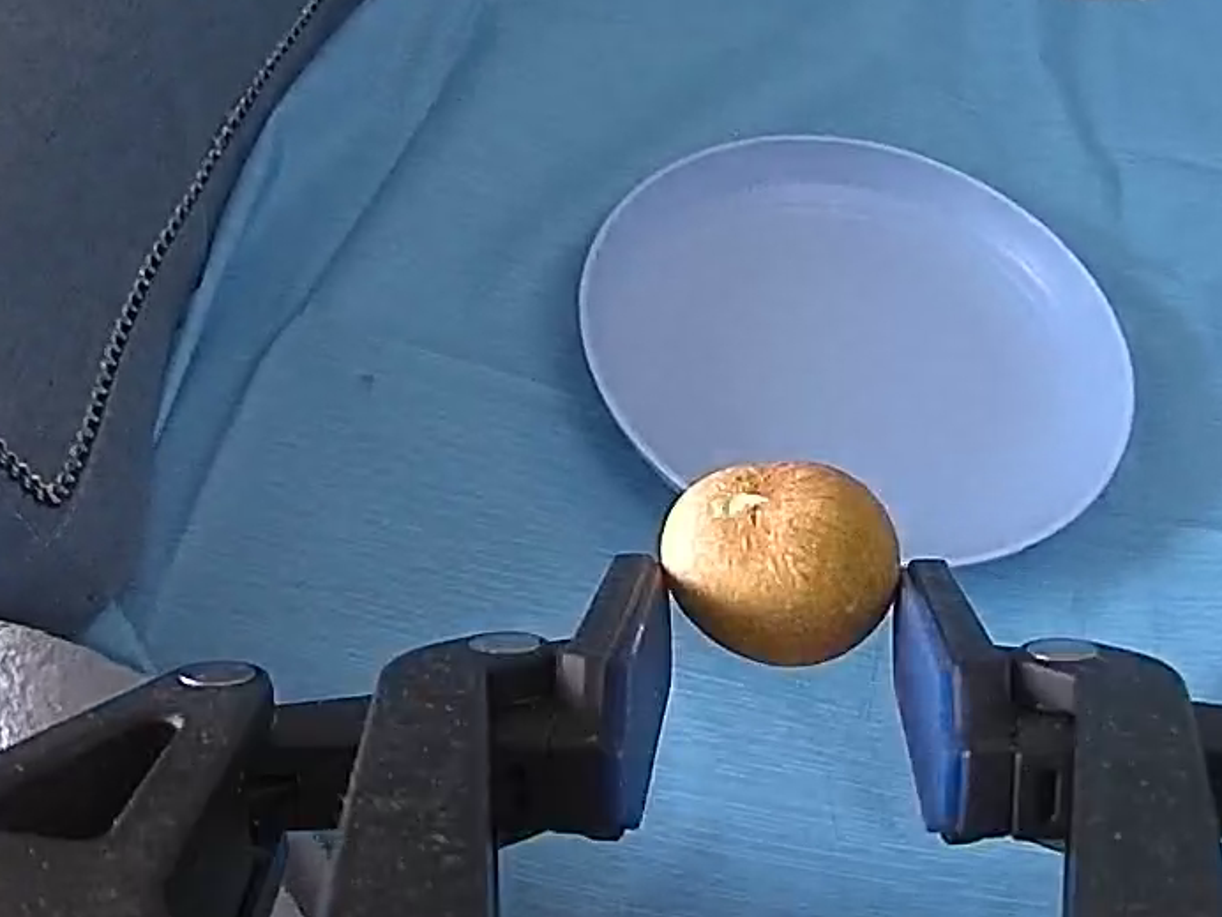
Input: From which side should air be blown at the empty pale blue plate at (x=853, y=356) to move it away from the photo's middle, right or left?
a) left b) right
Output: a
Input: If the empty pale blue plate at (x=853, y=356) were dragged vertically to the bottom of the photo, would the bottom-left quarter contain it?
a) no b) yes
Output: a
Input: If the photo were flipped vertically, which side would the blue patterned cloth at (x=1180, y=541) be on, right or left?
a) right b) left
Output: a
